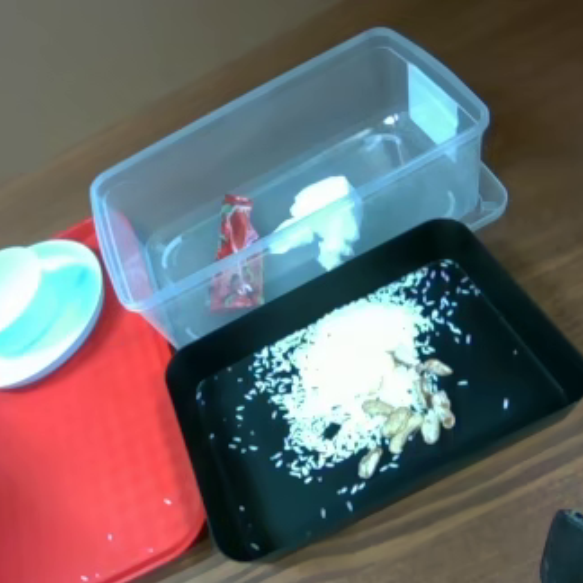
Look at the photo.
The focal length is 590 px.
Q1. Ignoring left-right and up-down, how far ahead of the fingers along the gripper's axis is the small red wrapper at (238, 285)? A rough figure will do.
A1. about 358 millimetres

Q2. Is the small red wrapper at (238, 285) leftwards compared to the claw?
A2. yes

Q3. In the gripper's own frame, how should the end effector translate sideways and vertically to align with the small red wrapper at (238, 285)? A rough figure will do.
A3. 22 millimetres left / 93 millimetres down

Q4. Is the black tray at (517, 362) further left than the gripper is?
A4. no

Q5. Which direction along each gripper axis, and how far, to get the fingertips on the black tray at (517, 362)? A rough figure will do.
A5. 181 millimetres right / 130 millimetres down / 300 millimetres forward

